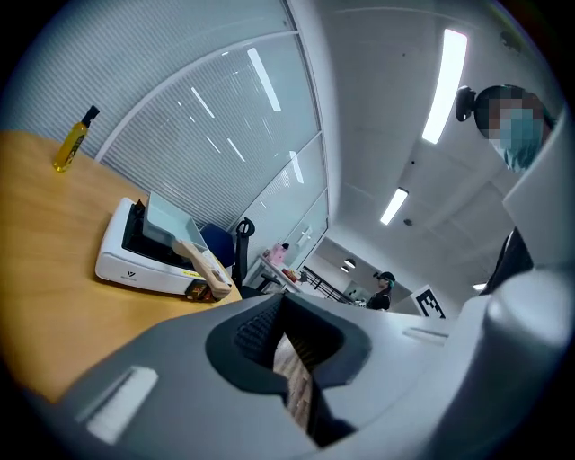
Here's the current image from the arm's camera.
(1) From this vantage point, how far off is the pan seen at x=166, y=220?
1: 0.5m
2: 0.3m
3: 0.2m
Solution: 2
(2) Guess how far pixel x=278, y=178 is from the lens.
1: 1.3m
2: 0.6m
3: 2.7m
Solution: 1
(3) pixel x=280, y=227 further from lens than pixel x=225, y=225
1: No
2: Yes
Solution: 2
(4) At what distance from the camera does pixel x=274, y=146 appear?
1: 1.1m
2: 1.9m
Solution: 1
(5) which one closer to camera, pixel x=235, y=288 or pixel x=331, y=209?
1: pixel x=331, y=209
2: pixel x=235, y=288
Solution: 2
